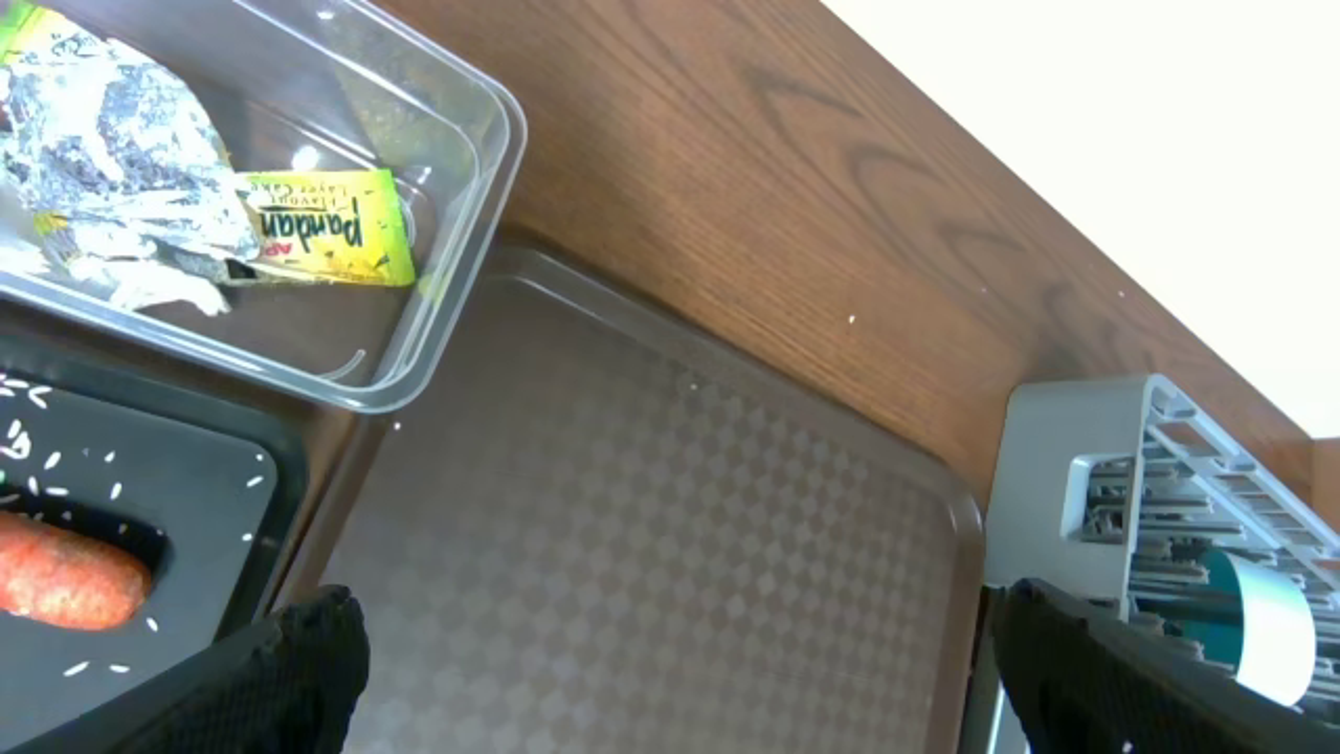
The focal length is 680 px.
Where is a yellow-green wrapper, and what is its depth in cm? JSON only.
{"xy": [325, 220], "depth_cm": 29.7}
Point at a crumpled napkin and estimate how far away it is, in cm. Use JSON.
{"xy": [105, 126], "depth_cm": 23.6}
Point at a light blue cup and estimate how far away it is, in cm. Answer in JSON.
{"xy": [1257, 616], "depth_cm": 47.2}
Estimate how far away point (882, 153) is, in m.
0.505
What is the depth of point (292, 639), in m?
0.082
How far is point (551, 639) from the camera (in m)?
0.329
